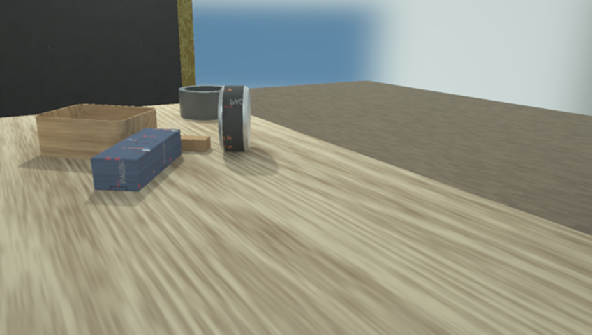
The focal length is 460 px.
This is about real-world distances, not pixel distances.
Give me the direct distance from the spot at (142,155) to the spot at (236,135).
~13.0 centimetres
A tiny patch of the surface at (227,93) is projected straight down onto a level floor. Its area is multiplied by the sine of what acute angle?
~58 deg
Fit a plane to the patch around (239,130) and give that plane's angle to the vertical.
~9 deg
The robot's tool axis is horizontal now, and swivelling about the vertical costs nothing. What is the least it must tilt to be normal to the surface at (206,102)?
~0 deg
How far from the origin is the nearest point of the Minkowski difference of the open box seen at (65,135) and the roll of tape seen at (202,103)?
~16.3 centimetres
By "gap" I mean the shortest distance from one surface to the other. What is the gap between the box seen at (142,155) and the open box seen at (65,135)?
~0.6 centimetres
